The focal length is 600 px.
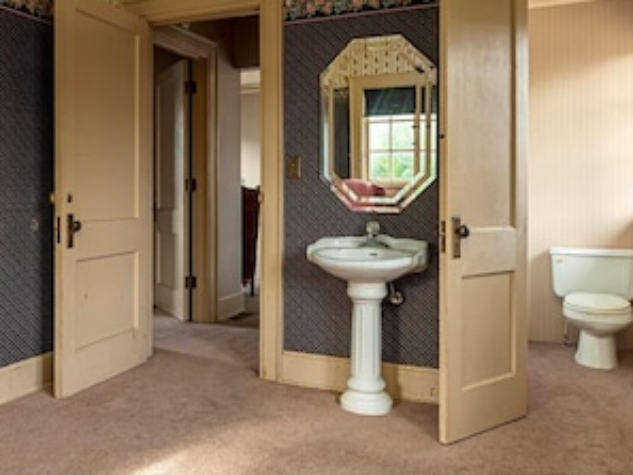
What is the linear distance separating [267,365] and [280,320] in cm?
27

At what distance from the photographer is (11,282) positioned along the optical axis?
291 cm

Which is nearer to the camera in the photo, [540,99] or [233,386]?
[233,386]

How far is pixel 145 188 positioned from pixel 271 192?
2.78 ft

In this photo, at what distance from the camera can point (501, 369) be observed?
2.85m

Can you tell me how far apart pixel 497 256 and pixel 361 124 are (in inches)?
38.6

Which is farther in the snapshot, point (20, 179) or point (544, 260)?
point (544, 260)

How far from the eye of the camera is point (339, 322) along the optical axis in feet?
10.7

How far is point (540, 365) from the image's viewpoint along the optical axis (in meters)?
3.87

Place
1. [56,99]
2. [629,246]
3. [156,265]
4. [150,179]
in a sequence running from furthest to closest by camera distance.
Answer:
1. [156,265]
2. [629,246]
3. [150,179]
4. [56,99]

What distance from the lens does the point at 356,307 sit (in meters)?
3.00

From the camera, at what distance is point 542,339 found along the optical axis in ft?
14.7

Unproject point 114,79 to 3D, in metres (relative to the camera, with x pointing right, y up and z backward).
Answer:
(-1.16, 0.90, -3.28)

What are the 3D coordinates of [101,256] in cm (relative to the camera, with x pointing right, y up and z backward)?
(-120, -10, -318)

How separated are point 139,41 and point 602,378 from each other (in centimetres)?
334

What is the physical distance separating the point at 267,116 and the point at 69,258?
4.31 feet

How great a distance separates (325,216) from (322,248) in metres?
0.25

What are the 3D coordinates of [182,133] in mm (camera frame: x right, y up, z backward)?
(-1161, 895, -4990)

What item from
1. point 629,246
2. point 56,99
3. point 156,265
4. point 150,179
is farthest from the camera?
point 156,265

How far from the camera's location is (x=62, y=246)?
2890mm

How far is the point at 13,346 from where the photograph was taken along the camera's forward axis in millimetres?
2929

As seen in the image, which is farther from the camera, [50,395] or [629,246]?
[629,246]

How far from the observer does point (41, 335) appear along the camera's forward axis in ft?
10.2
